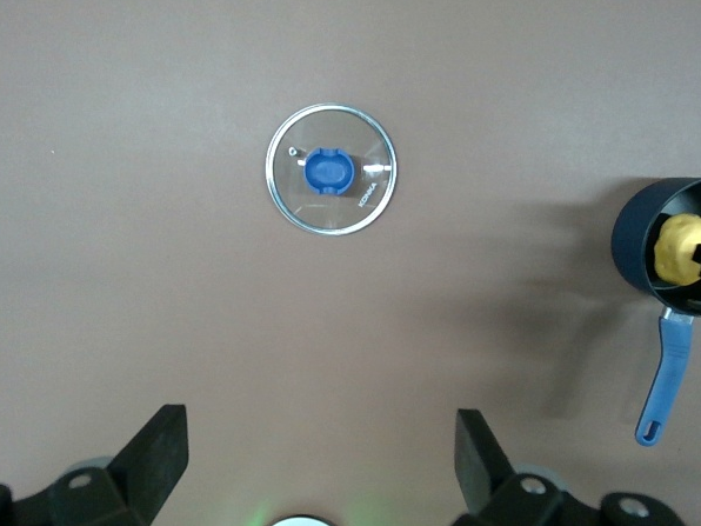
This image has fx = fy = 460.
Say which is nearer to the lens: the spot at pixel 419,466 or the lid near 329,170.
the lid near 329,170
Say which is nearer to the lens: the spot at pixel 49,398 or the spot at pixel 421,64.
the spot at pixel 421,64
Say which is nearer to the lens: the spot at pixel 15,386 or the spot at pixel 275,0.
the spot at pixel 275,0
Can you tell how far the spot at pixel 32,491 is from the camera in cm?
approx. 72.1cm
